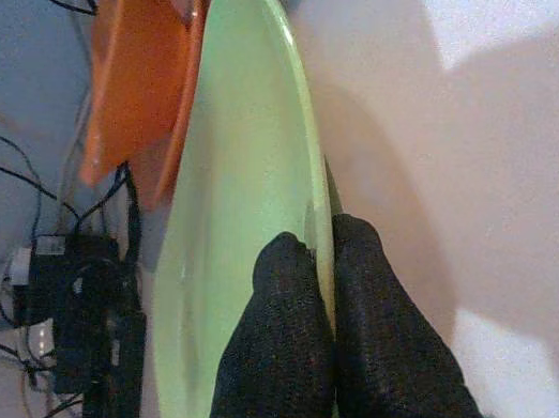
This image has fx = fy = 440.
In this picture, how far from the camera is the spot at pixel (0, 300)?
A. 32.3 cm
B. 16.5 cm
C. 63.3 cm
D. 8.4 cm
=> C
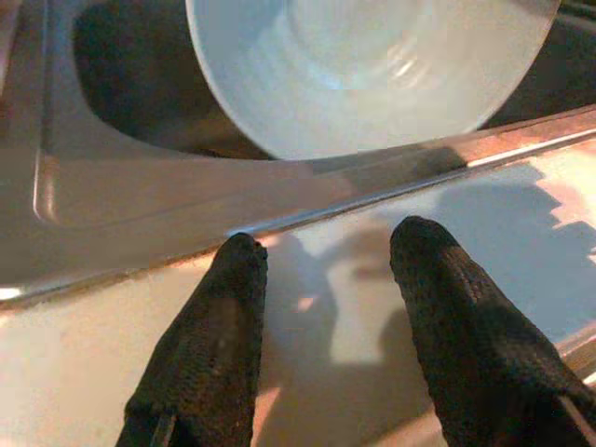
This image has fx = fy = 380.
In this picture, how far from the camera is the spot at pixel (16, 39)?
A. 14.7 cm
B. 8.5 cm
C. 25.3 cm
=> C
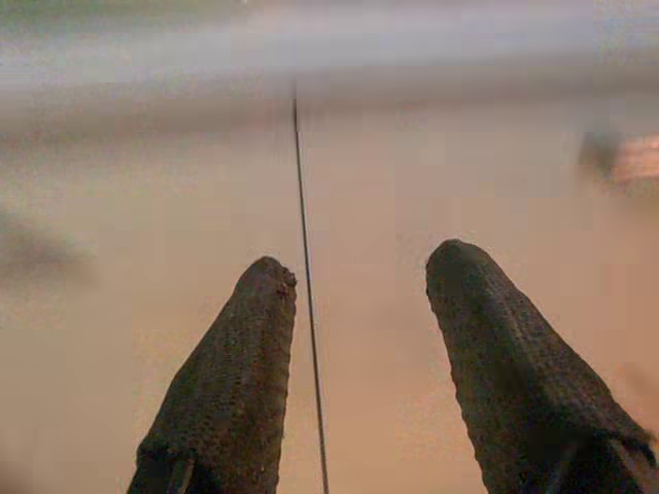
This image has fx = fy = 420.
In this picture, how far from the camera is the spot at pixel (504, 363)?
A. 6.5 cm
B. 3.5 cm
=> A
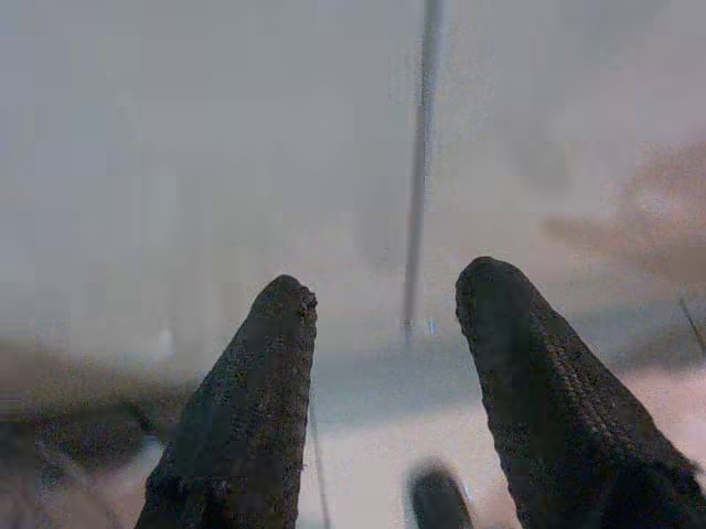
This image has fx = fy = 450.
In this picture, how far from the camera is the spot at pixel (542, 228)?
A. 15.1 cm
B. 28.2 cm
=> B
